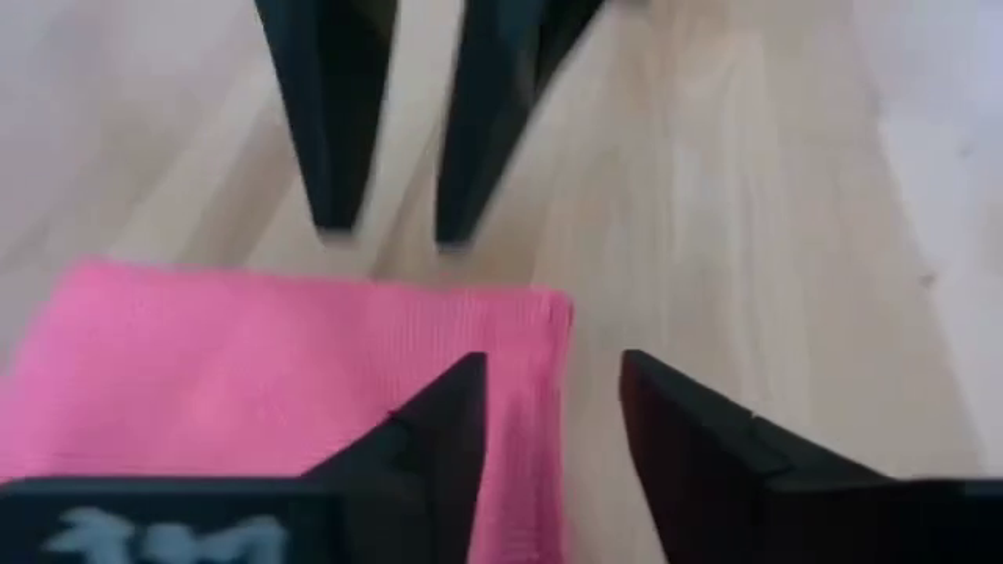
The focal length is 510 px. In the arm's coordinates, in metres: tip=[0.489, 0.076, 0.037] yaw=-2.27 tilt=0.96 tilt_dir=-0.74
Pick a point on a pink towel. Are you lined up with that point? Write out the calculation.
Pink towel: at (213, 373)
Going straight down, the gripper lands at: (535, 428)
Gap right in the image: about -0.091 m
Gap up in the image: about 0.014 m
Image right, in the arm's axes = (cos(yaw), sin(yaw)) = (cos(-2.27), sin(-2.27)) = (-0.644, -0.765)
Image up, in the arm's axes = (-sin(yaw), cos(yaw)) = (0.765, -0.644)
Move = gap right * image right + gap up * image up = -0.091 * (-0.644, -0.765) + 0.014 * (0.765, -0.644) = (0.069, 0.061) m
New position = tip + move = (0.489, 0.076) + (0.069, 0.061) = (0.558, 0.137) m
Distance to move = sqrt(0.069^2 + 0.061^2) = 0.092 m
Lined up (within 0.02 m)? 0.092 >= 0.02, so no
